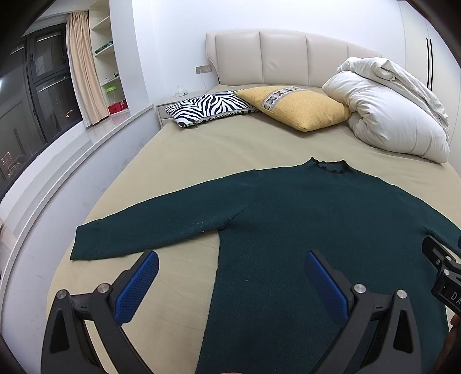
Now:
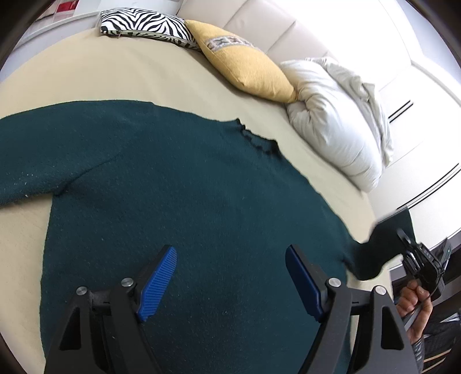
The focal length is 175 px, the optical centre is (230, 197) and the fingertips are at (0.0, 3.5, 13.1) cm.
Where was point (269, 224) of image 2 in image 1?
[352, 220]
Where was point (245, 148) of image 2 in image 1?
[324, 176]
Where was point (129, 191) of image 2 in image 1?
[263, 220]
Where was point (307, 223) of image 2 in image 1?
[384, 212]
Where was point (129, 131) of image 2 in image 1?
[251, 190]
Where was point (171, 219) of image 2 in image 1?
[289, 229]
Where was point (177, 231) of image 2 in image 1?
[294, 234]
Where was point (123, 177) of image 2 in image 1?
[257, 213]
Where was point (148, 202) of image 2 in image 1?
[275, 223]
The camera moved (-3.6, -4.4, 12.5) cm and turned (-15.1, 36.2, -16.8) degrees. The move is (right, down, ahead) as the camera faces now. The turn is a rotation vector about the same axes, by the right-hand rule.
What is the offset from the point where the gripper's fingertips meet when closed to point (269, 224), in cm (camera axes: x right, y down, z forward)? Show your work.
Match in image 1: (352, 220)
Lens distortion: too large to triangulate
Depth: about 22.9 cm
Right of the camera = (x - centre x) * depth / focal length = (269 - 230) * 22.9 / 175 = 5.1 cm
Down from the camera = (y - centre y) * depth / focal length = (224 - 197) * 22.9 / 175 = 3.5 cm
From the fingertips = (right, down, depth) - fingertips = (5.1, 3.5, 22.9) - (0.0, 3.5, 13.1) = (5.1, 0.0, 9.8) cm
Would the fingertips close on that exact spot? no
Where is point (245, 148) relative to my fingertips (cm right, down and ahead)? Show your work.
Match in image 1: (324, 176)
Lens distortion: too large to triangulate
Depth: about 28.1 cm
Right of the camera: about 2.5 cm
Down from the camera: about -8.0 cm
From the fingertips = (right, down, depth) - fingertips = (2.5, -8.0, 28.1) - (0.0, 3.5, 13.1) = (2.5, -11.5, 15.0) cm
Would the fingertips close on that exact spot? no
